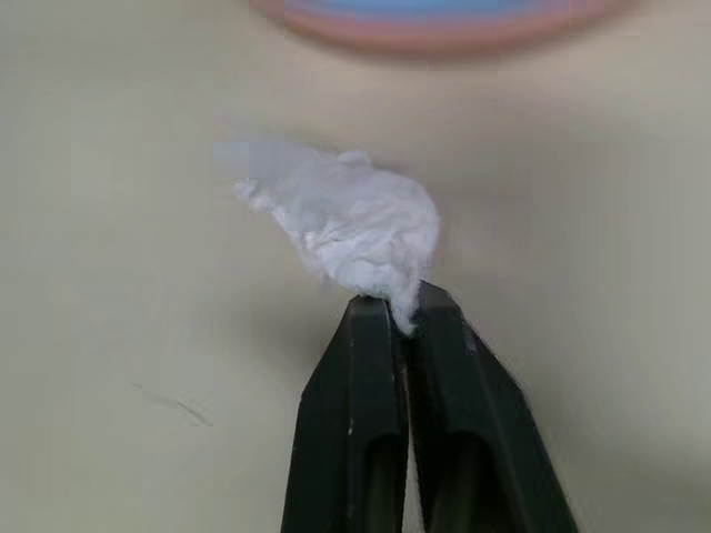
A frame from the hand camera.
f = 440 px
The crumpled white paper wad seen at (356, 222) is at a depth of 0.094 meters.
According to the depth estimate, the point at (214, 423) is 0.108 meters from the camera.
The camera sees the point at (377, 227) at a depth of 0.092 meters.
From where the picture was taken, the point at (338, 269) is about 0.090 meters away.
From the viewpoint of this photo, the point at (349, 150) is 0.125 meters away.
